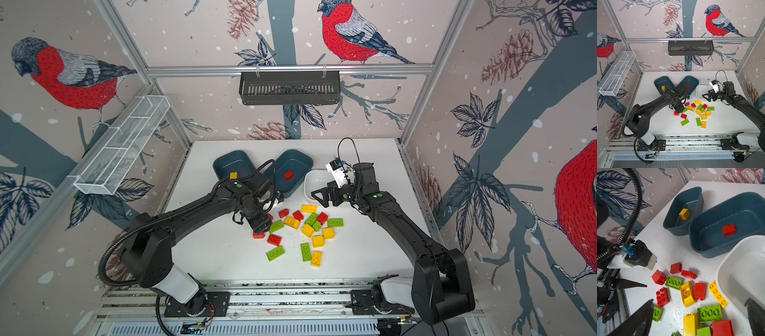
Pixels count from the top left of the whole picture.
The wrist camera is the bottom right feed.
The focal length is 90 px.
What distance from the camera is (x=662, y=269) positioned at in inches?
16.38

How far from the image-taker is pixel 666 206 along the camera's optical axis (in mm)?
684

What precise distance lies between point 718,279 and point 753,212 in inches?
10.44

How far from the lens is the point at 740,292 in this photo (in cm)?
21.6

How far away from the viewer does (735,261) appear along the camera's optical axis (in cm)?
23.9

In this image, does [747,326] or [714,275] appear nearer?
[747,326]

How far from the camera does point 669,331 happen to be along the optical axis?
28.4 cm

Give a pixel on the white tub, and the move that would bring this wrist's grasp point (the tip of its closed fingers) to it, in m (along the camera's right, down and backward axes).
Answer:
(719, 268), offset (0.074, -0.012, -0.119)

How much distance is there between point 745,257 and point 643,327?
26.7cm

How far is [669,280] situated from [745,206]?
0.374 m

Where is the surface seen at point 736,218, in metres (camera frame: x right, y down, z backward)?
(0.209, -0.120, -0.318)

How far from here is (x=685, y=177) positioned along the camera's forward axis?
713 millimetres

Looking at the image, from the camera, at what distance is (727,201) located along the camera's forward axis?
299 millimetres

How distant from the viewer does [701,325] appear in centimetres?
23.9

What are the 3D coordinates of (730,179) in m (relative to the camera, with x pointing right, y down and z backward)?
(0.260, -0.357, -0.445)

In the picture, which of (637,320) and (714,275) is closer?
(637,320)

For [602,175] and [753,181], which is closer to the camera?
[753,181]

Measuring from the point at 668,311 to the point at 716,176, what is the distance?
65.6 cm
